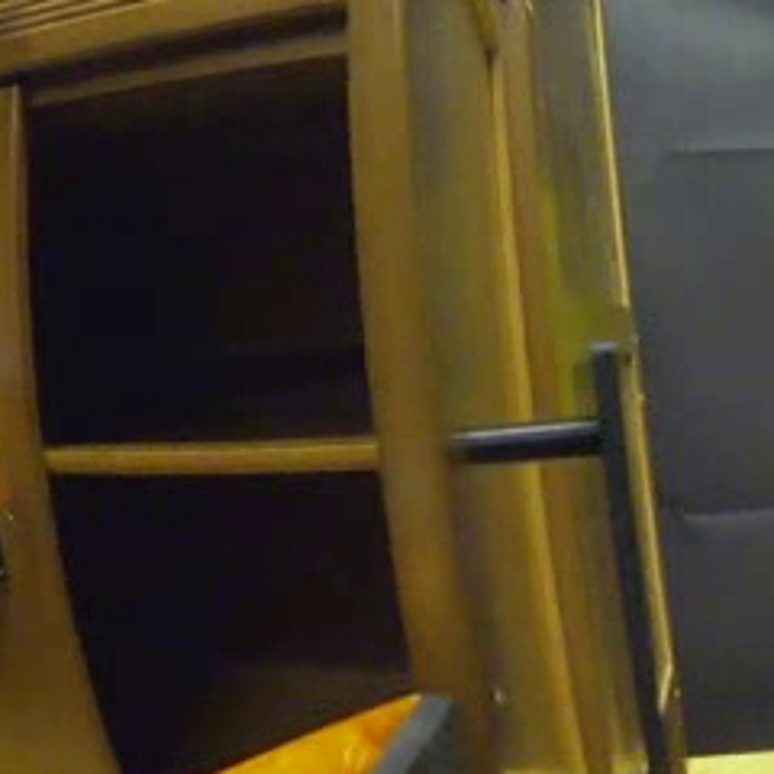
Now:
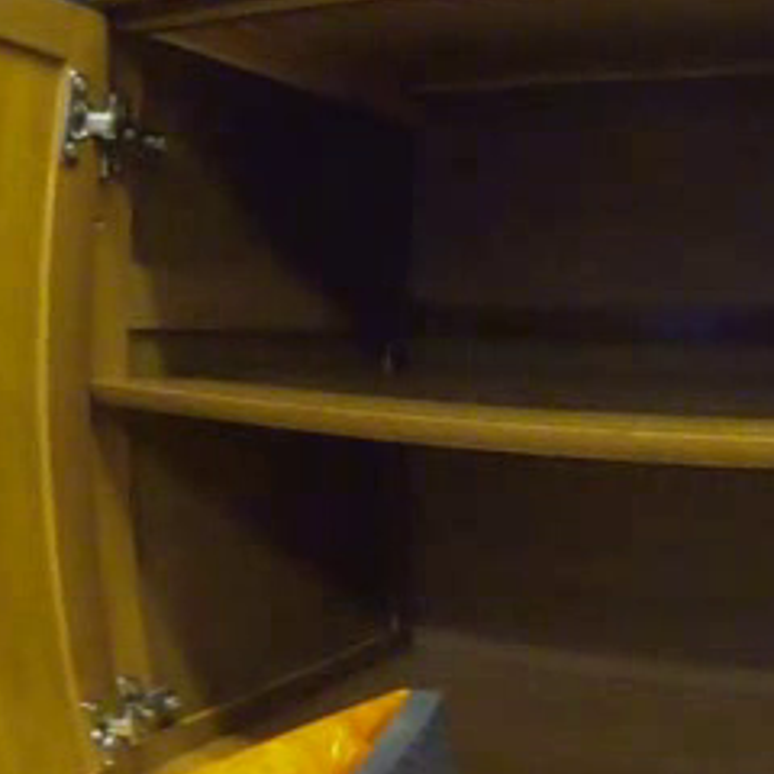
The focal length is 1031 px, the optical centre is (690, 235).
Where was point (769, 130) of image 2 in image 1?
[309, 193]
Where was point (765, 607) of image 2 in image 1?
[374, 612]
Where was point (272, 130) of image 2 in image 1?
out of view
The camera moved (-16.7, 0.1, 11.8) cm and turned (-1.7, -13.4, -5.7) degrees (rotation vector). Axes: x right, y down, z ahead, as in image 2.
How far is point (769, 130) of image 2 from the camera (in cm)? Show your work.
Same point in image 1: (309, 193)
Lens distortion: too large to triangulate
Depth by eye ~ 73.0 cm
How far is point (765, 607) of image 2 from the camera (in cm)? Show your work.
Same point in image 1: (374, 612)
Lens distortion: too large to triangulate
Depth by eye ~ 73.6 cm
